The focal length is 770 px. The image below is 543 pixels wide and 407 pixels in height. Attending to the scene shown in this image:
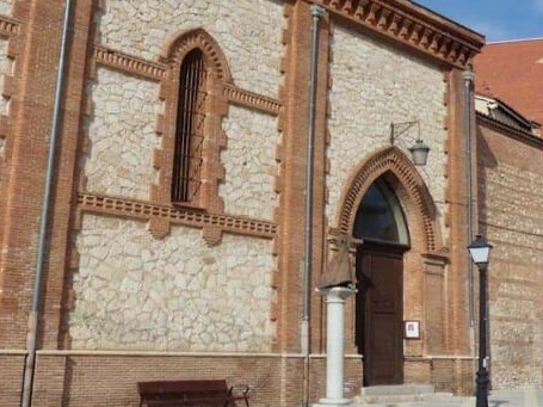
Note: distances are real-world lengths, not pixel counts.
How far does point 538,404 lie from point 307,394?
19.9 ft

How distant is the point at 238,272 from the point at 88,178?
360 cm

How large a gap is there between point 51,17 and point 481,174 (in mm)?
14454

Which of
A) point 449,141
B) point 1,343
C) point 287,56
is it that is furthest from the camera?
point 449,141

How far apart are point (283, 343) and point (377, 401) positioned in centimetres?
313

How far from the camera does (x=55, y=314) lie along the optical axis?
42.0 ft

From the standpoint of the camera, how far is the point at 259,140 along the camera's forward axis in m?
16.3

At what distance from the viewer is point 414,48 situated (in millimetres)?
20177

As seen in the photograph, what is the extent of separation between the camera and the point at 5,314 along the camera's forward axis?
1228cm

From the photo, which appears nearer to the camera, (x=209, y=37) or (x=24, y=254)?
(x=24, y=254)

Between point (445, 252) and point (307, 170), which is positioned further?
point (445, 252)

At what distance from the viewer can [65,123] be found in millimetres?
13311

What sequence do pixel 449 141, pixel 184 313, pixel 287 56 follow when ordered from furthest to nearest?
pixel 449 141
pixel 287 56
pixel 184 313

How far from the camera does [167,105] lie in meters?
14.8

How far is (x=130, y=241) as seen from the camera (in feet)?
45.9

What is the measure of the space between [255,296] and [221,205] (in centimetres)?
196

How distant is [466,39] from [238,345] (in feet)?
37.1

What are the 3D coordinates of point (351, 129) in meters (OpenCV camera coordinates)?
(1.90, -1.75, 18.20)

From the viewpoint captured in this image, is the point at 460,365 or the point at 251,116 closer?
the point at 251,116

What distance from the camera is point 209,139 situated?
15.4 m

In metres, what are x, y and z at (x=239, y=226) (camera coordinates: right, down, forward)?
(-0.63, 0.45, 15.58)

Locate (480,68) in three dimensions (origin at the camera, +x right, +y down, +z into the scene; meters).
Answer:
(11.97, -7.72, 43.46)

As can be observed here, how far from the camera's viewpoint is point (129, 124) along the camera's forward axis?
46.8 ft
